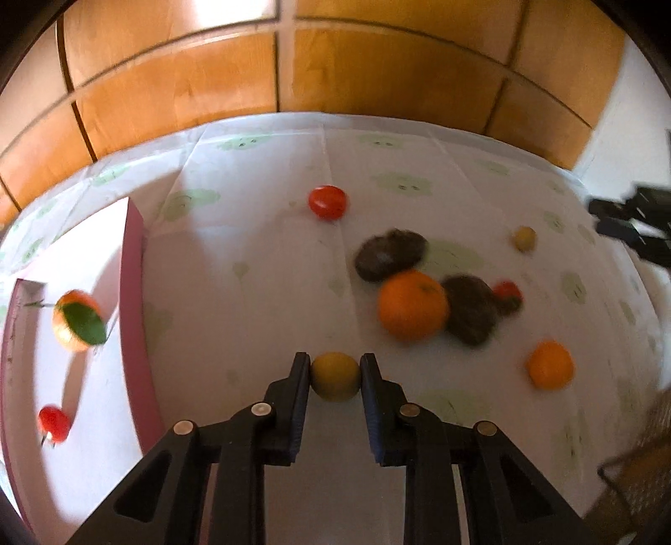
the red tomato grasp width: 0.030 m
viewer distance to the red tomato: 0.179 m
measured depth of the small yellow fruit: 0.196 m
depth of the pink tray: 0.127 m
